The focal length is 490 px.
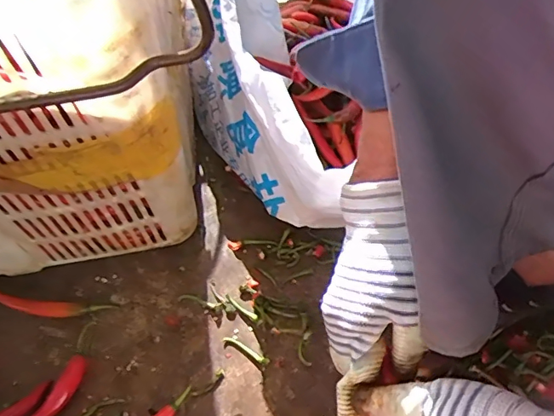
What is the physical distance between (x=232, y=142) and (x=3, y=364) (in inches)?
13.22

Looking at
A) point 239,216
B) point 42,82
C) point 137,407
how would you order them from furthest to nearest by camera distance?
point 239,216, point 137,407, point 42,82

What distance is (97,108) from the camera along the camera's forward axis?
0.37 metres

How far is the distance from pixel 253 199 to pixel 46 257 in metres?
0.24

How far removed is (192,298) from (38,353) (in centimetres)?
16.5

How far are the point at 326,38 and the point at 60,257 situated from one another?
1.204ft

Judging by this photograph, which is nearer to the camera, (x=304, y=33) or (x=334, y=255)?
(x=334, y=255)

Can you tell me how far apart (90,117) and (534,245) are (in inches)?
13.36

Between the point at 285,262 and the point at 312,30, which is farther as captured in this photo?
the point at 312,30

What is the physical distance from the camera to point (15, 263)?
21.19 inches

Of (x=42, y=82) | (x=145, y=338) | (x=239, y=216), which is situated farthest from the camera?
(x=239, y=216)

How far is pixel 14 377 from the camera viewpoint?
19.58 inches

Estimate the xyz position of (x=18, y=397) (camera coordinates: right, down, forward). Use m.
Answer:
(-0.258, 0.189, 0.495)

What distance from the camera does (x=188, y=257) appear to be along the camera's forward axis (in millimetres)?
568

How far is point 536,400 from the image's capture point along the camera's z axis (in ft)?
1.31

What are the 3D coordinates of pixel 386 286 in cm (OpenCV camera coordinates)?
(7.5, 5.3, 33.1)

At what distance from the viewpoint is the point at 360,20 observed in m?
0.36

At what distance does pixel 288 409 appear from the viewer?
0.46 meters

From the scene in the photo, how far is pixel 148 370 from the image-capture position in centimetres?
49.1

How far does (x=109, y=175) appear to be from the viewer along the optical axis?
0.44 meters

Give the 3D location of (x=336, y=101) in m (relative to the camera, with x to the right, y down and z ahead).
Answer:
(0.071, -0.126, 0.577)

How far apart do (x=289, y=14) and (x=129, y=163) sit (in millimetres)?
369
